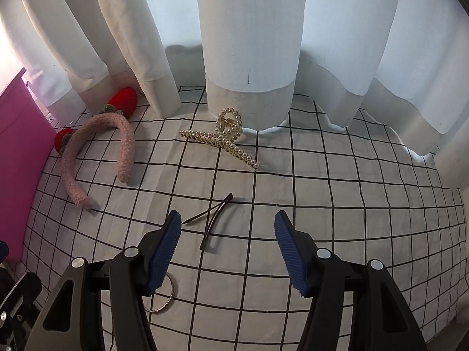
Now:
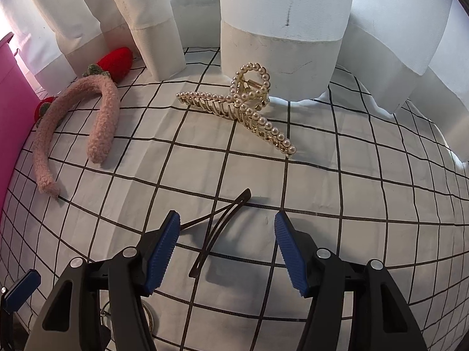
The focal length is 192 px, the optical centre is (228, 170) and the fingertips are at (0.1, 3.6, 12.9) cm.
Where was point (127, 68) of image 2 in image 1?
[134, 106]
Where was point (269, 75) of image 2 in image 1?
[240, 116]
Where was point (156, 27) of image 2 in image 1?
[158, 80]
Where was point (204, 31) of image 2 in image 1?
[193, 75]
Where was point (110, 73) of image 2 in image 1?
[123, 112]
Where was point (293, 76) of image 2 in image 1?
[257, 115]
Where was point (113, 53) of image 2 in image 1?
[121, 93]
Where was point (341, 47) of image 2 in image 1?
[297, 83]
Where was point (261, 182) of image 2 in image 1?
[239, 187]
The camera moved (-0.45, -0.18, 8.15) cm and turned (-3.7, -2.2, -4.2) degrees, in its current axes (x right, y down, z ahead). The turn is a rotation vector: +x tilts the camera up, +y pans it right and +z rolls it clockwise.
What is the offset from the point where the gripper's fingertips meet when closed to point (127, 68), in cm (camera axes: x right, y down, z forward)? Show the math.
Match in image 1: (134, 106)
Lens distortion: too large to triangulate
Estimated depth ≈ 21.1 cm
Right of the camera ≈ -13.8 cm
Down from the camera ≈ -14.0 cm
Offset = (right, down, depth) - fingertips = (-13.8, -14.0, 21.1) - (0.1, 3.6, 12.9) = (-13.9, -17.6, 8.2) cm
Is that point where the fingertips would close? no
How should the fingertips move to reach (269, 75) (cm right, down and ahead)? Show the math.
Match in image 1: (240, 116)
Lens distortion: too large to triangulate
Estimated depth ≈ 13.9 cm
Right of the camera ≈ 3.3 cm
Down from the camera ≈ -7.7 cm
Offset = (right, down, depth) - fingertips = (3.3, -7.7, 13.9) - (0.1, 3.6, 12.9) = (3.2, -11.3, 1.0) cm
Is that point where the fingertips would close? no
